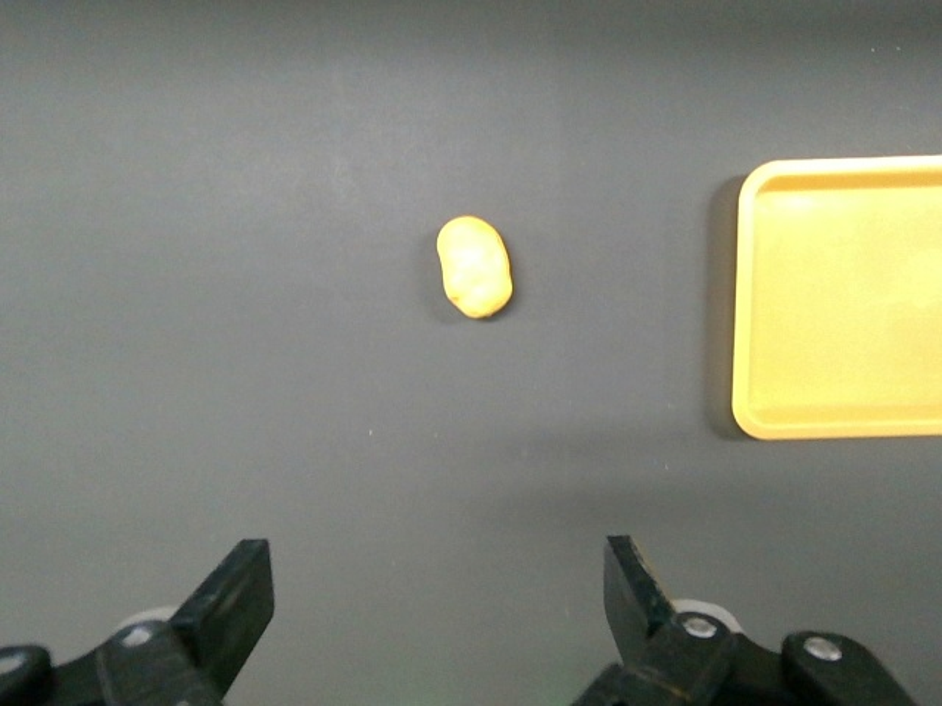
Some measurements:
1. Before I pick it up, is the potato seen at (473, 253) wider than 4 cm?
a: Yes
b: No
a
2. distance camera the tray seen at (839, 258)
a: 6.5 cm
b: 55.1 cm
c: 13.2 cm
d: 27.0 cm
b
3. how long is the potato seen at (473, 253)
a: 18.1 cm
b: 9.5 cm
b
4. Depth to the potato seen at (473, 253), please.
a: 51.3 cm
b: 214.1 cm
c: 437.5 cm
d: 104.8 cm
a
